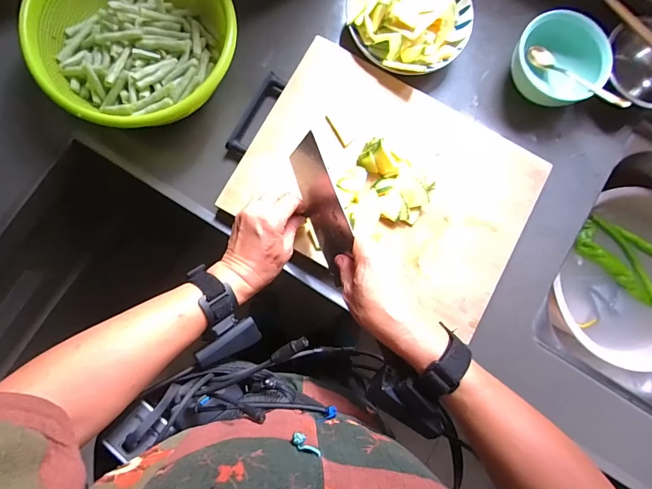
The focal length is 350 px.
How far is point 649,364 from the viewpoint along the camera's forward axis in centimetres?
65.4

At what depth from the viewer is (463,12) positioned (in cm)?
49.6

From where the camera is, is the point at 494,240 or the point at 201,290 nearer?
the point at 201,290

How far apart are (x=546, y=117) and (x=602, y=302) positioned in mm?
369

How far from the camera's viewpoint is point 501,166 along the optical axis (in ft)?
1.60

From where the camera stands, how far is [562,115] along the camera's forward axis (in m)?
0.52

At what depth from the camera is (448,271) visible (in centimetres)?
46.8

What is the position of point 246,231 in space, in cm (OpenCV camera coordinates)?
(-8.5, -1.4, 37.0)

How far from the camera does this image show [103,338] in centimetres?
28.6

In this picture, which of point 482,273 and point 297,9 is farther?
point 297,9

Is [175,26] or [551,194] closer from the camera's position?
[175,26]

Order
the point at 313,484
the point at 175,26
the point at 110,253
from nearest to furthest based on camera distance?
the point at 313,484 → the point at 175,26 → the point at 110,253

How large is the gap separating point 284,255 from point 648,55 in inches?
23.25

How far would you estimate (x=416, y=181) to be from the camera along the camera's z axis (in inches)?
17.80

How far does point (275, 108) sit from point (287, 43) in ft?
0.36

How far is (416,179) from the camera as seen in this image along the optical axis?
45.3 cm

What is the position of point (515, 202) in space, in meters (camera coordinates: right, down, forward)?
(0.261, -0.057, 0.482)

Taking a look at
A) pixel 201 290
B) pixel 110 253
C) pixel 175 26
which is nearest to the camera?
pixel 201 290

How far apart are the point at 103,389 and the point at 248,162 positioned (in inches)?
11.73

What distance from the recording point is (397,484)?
0.710 ft

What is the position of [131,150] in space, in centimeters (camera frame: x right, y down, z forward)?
(-27.0, -13.1, 47.9)

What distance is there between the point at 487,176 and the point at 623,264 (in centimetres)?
39.5

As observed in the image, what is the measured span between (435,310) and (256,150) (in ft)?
1.04
